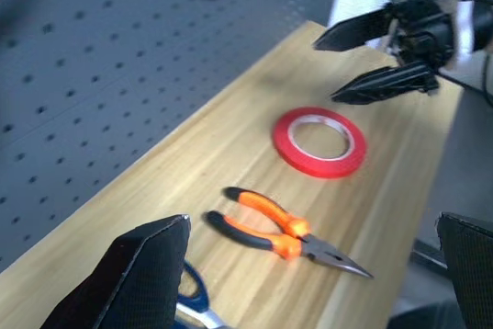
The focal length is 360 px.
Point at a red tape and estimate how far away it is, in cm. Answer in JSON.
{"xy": [320, 167], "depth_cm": 38.6}
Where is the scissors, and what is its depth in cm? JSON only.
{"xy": [296, 243], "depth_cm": 32.1}
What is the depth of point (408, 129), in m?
0.466
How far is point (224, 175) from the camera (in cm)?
36.8
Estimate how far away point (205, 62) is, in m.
0.419
